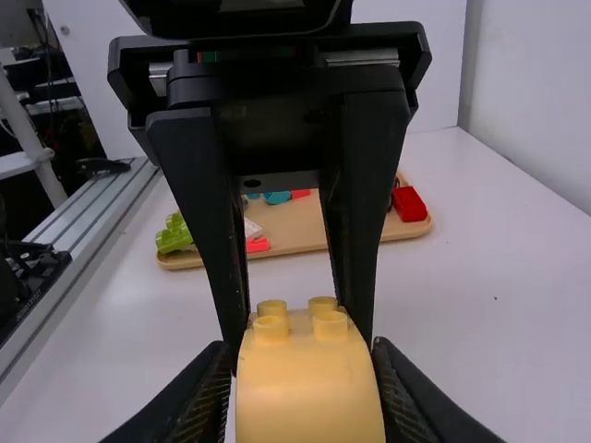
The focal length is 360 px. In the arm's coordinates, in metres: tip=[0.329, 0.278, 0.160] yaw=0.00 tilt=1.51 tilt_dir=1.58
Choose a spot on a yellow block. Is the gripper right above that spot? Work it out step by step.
Yellow block: pixel (307, 387)
Where the gripper would land: (299, 358)
Error right in the image ~ 0.002 m
Error up in the image ~ -0.014 m
Image right, in the arm's axes = (cos(yaw), sin(yaw)) = (cos(0.00), sin(0.00)) = (1.000, 0.000)
Image up, in the arm's axes = (-sin(yaw), cos(yaw)) = (0.000, 1.000)
Move = error right * image right + error up * image up = 0.002 * (1.000, 0.000) + (-0.014) * (0.000, 1.000) = (0.002, -0.014) m
Target = tip + move = (0.329, 0.278) + (0.002, -0.014) = (0.331, 0.264) m
Length of the move = sqrt(0.002**2 + (-0.014)**2) = 0.014 m
Lined up (within 0.02 m)? 0.014 < 0.02, so yes
